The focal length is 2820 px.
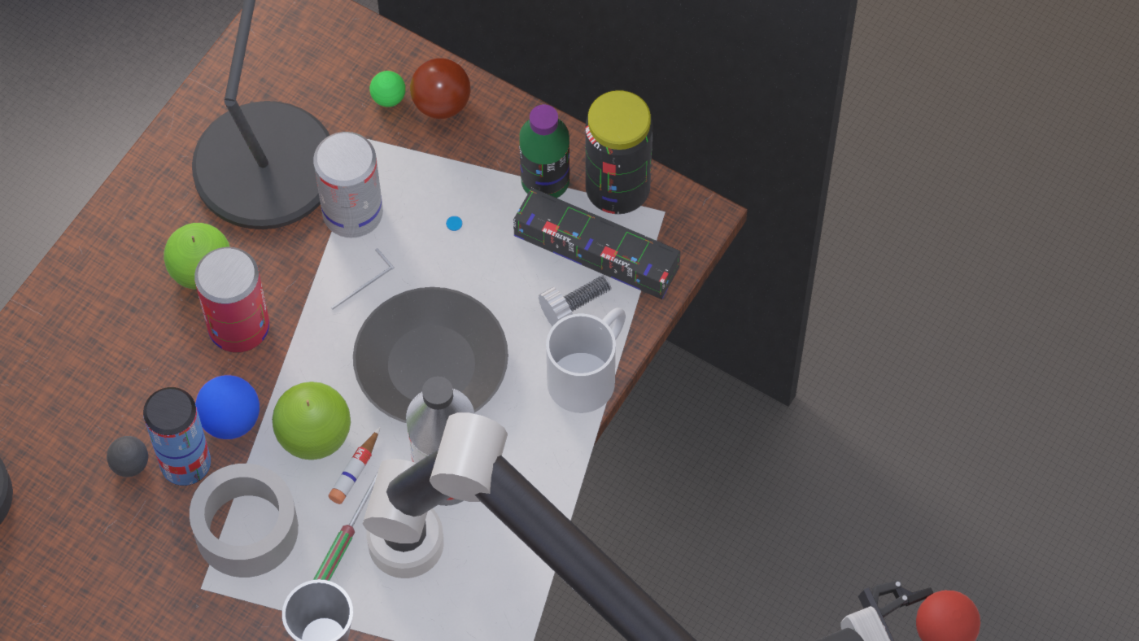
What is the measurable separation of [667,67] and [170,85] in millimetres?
1066

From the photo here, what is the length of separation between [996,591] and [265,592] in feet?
4.078

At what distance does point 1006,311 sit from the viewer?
12.940 ft

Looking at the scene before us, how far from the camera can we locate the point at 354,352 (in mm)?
2973

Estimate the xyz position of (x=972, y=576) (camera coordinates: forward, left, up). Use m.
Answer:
(3.764, -0.537, -0.341)

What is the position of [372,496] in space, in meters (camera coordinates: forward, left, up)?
(2.787, 0.195, -0.174)

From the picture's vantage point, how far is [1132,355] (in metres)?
3.912

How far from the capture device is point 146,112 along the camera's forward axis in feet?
13.441

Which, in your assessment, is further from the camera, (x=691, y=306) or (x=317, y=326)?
(x=691, y=306)

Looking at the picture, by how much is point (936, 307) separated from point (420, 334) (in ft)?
3.799

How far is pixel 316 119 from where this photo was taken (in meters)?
3.117

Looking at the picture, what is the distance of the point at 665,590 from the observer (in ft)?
12.326

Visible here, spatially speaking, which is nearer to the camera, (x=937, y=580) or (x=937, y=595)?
(x=937, y=595)

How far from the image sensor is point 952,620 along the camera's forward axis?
8.873ft

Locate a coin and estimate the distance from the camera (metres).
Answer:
(454,223), 3.069 metres

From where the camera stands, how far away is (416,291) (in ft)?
9.862

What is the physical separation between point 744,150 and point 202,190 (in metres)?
0.679

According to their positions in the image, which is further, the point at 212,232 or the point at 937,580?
the point at 937,580

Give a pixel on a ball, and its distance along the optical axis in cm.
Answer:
(387, 89), 310.7 cm
